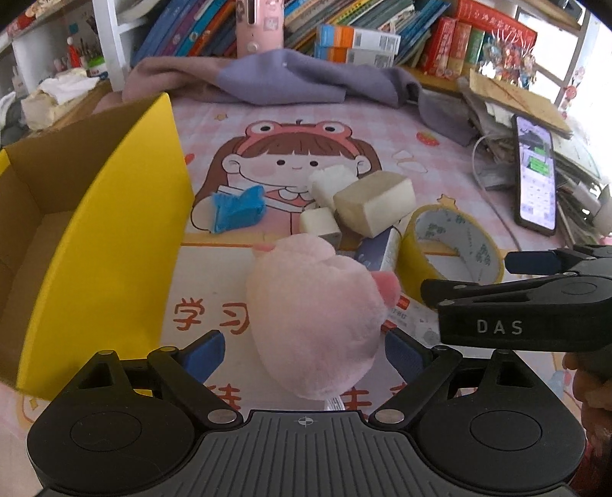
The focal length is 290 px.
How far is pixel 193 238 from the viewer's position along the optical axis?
0.238 meters

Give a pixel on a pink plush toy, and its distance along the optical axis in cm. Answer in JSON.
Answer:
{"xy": [314, 317], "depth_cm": 12.5}

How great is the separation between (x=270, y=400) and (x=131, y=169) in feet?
0.557

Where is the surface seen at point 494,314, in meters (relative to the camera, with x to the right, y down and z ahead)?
(0.071, 0.019, 0.090)

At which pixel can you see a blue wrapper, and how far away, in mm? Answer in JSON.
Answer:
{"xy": [237, 208], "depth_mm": 235}

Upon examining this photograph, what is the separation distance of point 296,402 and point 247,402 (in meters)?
0.032

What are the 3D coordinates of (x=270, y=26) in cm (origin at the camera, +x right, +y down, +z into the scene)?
(-6.2, -39.2, 34.8)

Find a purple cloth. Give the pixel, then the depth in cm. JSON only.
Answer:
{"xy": [291, 80], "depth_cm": 35.7}

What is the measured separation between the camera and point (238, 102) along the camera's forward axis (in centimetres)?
39.0

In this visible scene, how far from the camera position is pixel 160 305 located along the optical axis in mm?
191

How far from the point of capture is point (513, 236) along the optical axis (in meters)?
0.263

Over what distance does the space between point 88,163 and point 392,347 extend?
29.3cm

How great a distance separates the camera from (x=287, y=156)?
0.309 m

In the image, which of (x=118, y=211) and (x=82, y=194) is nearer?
(x=118, y=211)

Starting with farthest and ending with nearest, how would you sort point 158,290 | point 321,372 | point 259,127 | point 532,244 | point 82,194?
point 259,127
point 532,244
point 82,194
point 158,290
point 321,372

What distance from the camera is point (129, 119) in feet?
0.574

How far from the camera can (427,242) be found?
0.821 ft

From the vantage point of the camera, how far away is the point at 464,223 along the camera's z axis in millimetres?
220

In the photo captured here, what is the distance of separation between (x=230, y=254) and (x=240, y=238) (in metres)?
0.018

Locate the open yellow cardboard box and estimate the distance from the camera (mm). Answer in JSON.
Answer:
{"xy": [111, 245], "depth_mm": 127}

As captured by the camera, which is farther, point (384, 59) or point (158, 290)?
point (384, 59)

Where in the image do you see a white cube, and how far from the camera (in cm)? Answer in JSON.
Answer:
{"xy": [319, 224], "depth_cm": 22.2}

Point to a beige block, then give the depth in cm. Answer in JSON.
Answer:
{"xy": [373, 207], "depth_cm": 19.5}
